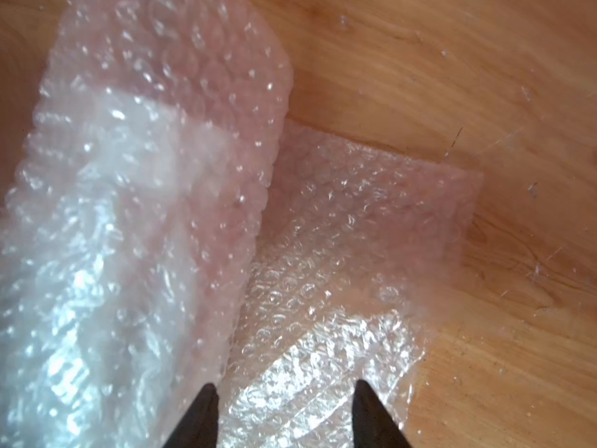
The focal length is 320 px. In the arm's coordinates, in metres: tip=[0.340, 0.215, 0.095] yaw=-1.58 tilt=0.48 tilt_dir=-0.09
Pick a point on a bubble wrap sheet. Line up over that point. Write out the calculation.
Bubble wrap sheet: at (368, 213)
Where the gripper would land: (283, 319)
Error right in the picture ≈ 0.046 m
Error up in the picture ≈ 0.053 m
Picture right, in the arm's axes = (cos(yaw), sin(yaw)) = (cos(-1.58), sin(-1.58)) = (-0.009, -1.000)
Picture up, in the arm's axes = (-sin(yaw), cos(yaw)) = (1.000, -0.009)
Move = error right × picture right + error up × picture up = 0.046 × (-0.009, -1.000) + 0.053 × (1.000, -0.009) = (0.053, -0.046) m
New position = tip + move = (0.340, 0.215) + (0.053, -0.046) = (0.393, 0.169) m
Length of the move = √(0.053² + (-0.046)²) = 0.070 m
Lined up before the move (within 0.02 m)? 0.070 ≥ 0.02, so no
